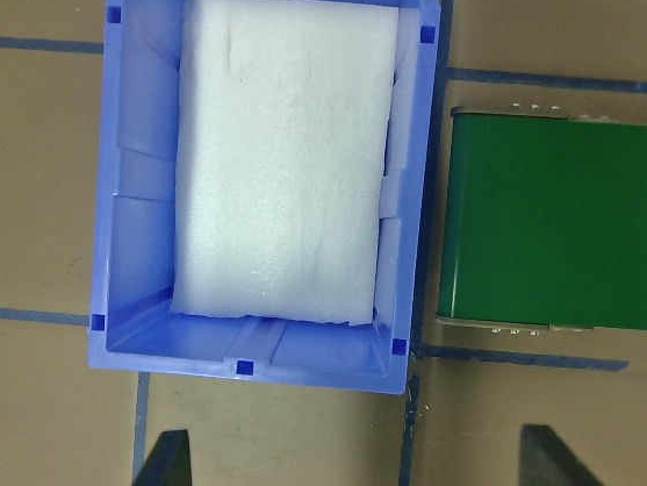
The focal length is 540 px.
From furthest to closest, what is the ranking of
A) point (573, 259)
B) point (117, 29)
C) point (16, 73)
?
point (16, 73), point (573, 259), point (117, 29)

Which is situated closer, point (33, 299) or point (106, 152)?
point (106, 152)

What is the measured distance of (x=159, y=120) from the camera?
39.8 cm

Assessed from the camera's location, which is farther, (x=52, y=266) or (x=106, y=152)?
(x=52, y=266)

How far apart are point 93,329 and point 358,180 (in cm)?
22.4

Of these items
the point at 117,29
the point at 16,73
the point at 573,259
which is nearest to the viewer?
the point at 117,29

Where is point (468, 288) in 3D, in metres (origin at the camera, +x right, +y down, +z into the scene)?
(0.105, 0.033, 0.394)

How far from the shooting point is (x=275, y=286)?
43.5 centimetres

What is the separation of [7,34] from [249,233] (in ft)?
0.908

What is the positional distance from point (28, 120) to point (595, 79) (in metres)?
0.487

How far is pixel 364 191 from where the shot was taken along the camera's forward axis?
17.01 inches

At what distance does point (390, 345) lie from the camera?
0.333 metres

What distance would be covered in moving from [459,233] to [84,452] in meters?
0.381

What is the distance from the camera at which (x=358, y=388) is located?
0.335 m

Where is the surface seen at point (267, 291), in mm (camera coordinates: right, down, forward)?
(-45, 39, 435)

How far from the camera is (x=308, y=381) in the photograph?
33.5 cm

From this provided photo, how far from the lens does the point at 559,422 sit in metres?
0.474

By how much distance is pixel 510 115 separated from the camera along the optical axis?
389mm

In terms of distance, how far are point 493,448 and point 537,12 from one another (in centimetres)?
37.4

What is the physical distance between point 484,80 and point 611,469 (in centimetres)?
35.6

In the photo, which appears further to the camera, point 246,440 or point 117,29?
point 246,440

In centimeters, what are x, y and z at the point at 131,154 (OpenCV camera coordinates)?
(-12.5, -5.8, 35.0)

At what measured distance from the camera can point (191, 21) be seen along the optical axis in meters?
0.428
